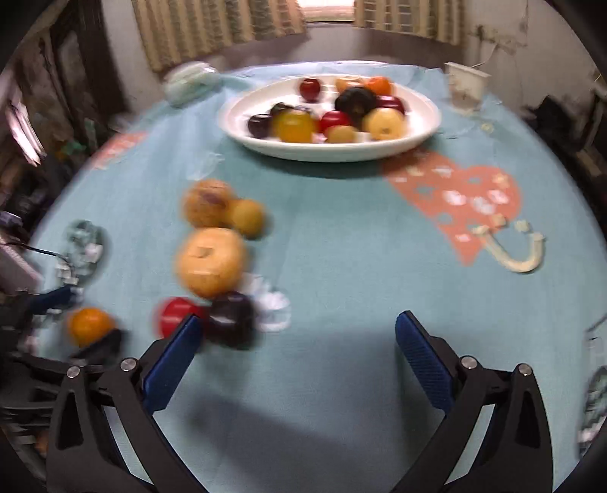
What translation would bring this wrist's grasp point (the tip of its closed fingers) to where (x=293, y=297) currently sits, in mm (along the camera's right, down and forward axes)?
(-6, -7, 6)

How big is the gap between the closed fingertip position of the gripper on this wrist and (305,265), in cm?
3.1

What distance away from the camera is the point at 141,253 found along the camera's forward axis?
17.1 centimetres

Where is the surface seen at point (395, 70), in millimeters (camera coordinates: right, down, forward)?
(217, -406, 387)

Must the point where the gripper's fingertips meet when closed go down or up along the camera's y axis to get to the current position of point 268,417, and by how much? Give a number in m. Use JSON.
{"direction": "down", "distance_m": 0.050}

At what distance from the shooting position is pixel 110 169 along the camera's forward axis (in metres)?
0.294

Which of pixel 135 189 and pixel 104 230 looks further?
pixel 135 189

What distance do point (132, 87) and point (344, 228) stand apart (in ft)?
5.681

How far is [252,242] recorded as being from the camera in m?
0.162

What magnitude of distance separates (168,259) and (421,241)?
0.189 meters

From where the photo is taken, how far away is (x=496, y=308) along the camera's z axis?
106 millimetres

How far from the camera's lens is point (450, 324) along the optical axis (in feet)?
0.358

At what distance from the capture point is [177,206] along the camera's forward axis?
0.654 ft

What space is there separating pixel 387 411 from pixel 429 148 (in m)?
0.241

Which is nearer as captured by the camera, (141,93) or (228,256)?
(228,256)

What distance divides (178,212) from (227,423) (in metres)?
0.177

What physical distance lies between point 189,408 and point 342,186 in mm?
192

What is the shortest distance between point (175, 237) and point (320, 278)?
0.409 feet

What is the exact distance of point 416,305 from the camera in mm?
120

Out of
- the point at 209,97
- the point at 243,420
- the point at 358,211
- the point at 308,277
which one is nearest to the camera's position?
the point at 243,420

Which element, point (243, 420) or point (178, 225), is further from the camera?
point (178, 225)

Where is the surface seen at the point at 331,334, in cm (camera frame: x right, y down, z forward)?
(1.7, 4.7, 11.9)

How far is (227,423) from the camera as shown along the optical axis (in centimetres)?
9.4

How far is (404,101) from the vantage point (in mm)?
249

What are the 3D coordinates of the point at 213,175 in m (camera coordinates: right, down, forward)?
(-0.088, -0.073, 0.217)

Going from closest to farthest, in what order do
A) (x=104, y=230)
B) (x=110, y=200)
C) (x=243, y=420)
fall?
(x=243, y=420), (x=104, y=230), (x=110, y=200)

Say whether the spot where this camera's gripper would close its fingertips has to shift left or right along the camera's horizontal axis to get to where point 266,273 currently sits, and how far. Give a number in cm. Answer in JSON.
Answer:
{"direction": "left", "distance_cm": 2.3}
